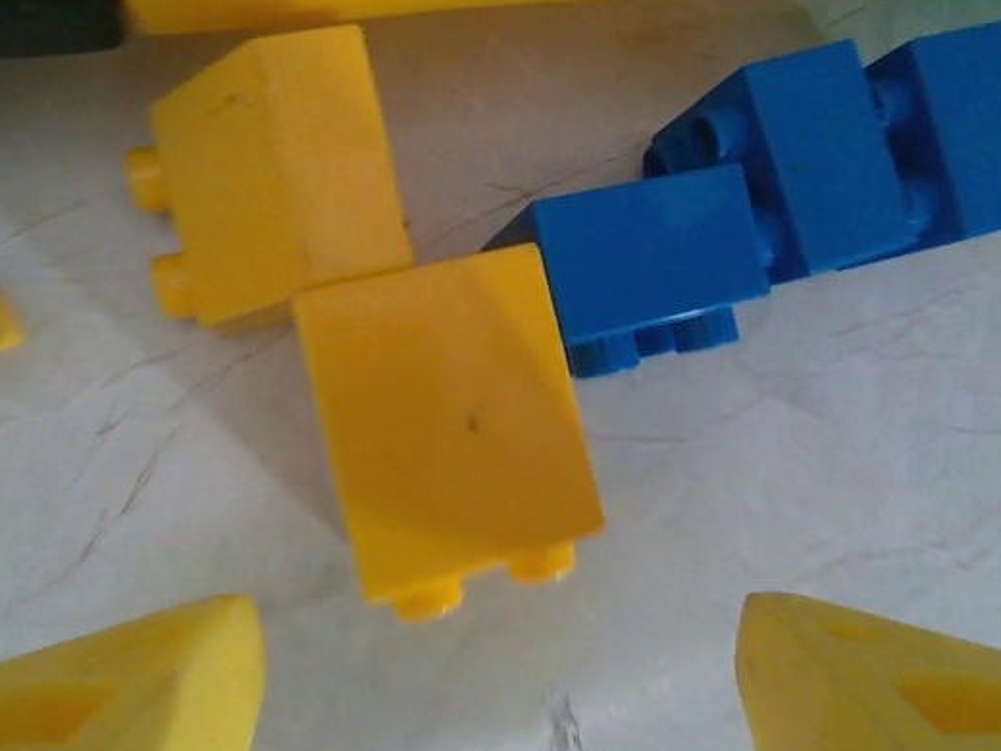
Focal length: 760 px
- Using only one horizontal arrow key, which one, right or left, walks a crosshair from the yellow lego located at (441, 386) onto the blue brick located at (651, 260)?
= right
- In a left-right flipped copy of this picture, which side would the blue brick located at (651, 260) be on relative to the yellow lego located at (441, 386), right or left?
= left
